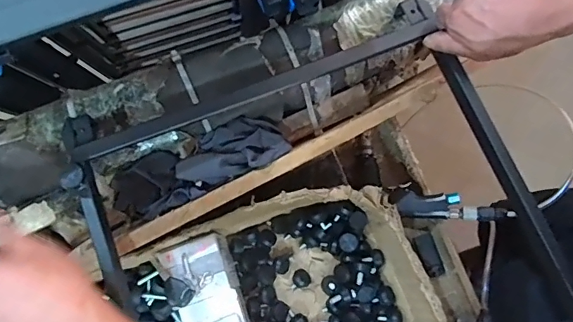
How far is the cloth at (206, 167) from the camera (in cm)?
58.7
